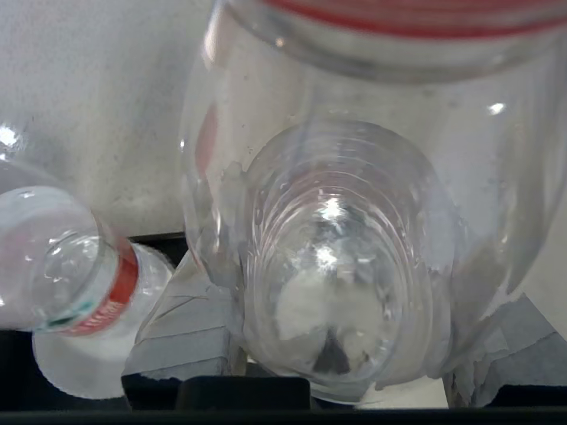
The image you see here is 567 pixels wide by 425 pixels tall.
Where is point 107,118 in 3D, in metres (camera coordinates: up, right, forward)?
(0.076, -0.140, 0.311)

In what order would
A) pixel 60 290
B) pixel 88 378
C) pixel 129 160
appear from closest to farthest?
pixel 60 290, pixel 88 378, pixel 129 160

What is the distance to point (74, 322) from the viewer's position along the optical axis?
168 mm

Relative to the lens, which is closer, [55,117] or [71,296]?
[71,296]

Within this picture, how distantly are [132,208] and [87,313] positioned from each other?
12.9 cm

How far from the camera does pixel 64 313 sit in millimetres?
158

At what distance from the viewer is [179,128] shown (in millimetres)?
307

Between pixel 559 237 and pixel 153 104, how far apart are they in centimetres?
33.6

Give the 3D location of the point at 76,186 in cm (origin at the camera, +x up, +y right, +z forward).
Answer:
(2.0, -15.5, 29.2)

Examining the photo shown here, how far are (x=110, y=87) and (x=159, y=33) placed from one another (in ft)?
0.225

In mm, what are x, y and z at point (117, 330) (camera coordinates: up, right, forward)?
(-65, -91, 211)

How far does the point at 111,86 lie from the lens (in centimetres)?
32.2

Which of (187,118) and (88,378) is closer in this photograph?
(88,378)

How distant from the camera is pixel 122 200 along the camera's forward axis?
288mm

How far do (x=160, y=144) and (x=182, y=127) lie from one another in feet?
0.072

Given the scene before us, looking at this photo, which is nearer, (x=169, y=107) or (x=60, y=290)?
(x=60, y=290)

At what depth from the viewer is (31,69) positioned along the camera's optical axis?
12.85 inches

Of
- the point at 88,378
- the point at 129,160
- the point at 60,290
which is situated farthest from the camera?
the point at 129,160

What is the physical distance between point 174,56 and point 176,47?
0.034 ft

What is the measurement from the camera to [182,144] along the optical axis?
0.302 m

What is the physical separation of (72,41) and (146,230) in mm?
192

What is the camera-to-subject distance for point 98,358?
22.6 cm

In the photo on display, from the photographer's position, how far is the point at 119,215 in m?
0.286
